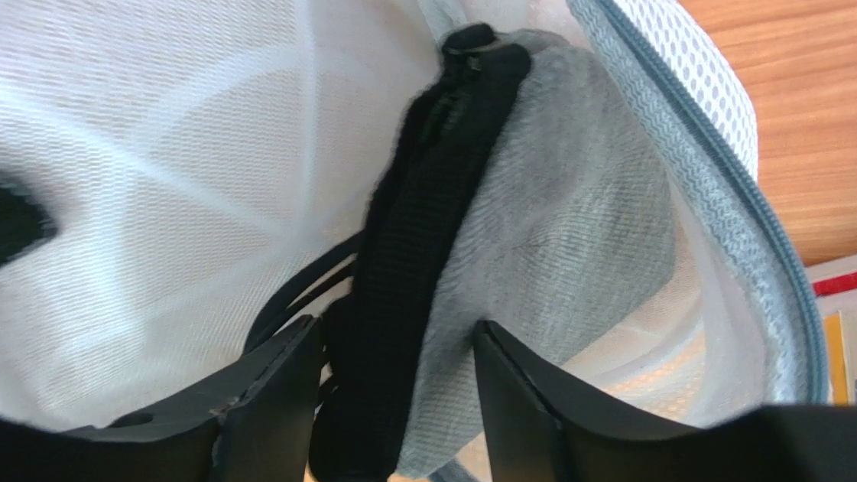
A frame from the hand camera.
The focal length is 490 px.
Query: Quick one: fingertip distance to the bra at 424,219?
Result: About 4.3 centimetres.
